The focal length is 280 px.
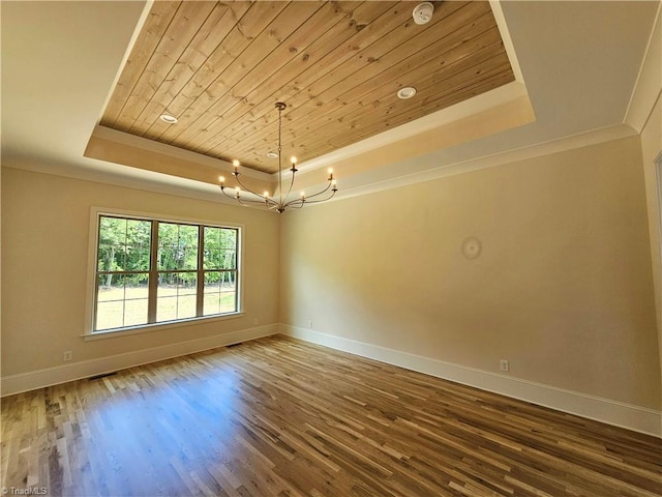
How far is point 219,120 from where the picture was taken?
3.06m

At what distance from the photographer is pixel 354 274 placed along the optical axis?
185 inches

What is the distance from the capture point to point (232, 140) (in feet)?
11.7

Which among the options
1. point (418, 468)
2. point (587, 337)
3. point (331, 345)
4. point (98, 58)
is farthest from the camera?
point (331, 345)

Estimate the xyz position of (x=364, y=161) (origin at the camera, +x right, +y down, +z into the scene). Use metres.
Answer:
(0.46, -1.19, 3.79)

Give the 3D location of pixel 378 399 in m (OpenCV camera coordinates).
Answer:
(0.52, 1.66, 3.08)

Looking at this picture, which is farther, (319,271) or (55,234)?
(319,271)

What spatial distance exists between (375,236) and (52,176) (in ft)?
14.3

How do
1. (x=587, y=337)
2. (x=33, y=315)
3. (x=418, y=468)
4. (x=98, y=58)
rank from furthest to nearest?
1. (x=33, y=315)
2. (x=587, y=337)
3. (x=418, y=468)
4. (x=98, y=58)

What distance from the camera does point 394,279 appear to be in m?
4.18

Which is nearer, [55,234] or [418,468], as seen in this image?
[418,468]

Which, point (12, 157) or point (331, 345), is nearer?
point (12, 157)

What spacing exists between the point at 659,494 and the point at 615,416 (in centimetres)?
89

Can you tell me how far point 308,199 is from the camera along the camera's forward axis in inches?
200

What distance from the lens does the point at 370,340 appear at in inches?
173

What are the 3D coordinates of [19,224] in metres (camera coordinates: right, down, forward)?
(-3.64, -0.28, 3.26)

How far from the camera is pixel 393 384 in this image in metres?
3.44

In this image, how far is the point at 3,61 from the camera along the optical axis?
5.30 ft

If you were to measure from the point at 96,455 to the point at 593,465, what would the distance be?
12.2 ft

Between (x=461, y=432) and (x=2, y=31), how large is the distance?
13.2 feet

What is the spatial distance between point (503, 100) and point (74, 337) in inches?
221

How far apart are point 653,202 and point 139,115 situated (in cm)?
484

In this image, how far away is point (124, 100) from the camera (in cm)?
269
